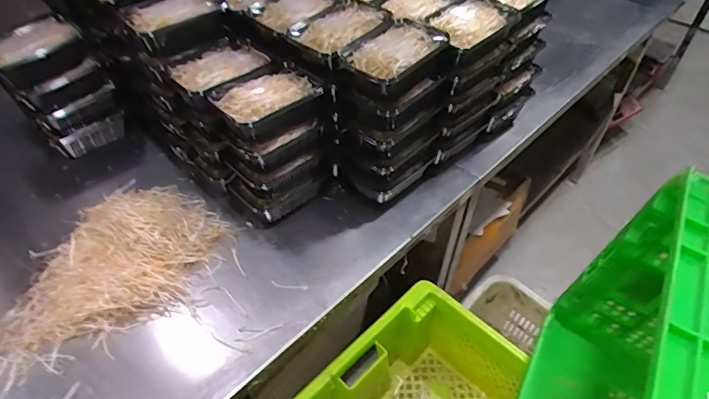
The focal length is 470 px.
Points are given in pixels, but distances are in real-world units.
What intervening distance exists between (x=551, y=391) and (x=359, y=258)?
1.230ft

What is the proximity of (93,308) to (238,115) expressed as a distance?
383 mm

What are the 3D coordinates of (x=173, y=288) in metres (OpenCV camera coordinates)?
(-0.306, 0.151, 0.799)

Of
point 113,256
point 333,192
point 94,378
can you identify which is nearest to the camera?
point 94,378

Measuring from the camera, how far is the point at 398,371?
37.73 inches

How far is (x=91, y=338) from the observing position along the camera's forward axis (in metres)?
0.741

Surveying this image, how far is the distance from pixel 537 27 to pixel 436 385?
0.788 m

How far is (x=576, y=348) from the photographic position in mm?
744

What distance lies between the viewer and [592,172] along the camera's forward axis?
2245 millimetres

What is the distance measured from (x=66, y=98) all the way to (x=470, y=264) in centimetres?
116.8

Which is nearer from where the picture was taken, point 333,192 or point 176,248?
point 176,248

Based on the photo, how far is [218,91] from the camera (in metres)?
0.800

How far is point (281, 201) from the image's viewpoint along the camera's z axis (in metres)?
0.896

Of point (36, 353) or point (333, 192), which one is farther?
point (333, 192)

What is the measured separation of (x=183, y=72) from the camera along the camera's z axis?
2.771ft

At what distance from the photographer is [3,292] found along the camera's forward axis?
2.762ft

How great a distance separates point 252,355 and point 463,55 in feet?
2.068

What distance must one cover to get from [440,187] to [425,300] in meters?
0.251

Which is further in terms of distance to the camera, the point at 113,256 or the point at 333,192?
the point at 333,192

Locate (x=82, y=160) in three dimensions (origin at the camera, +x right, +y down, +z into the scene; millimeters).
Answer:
(-597, -85, 1034)

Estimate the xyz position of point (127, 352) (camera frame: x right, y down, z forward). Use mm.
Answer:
(-359, 242, 744)

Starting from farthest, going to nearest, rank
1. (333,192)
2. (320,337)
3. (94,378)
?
1. (320,337)
2. (333,192)
3. (94,378)

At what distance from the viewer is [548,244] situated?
201.2cm
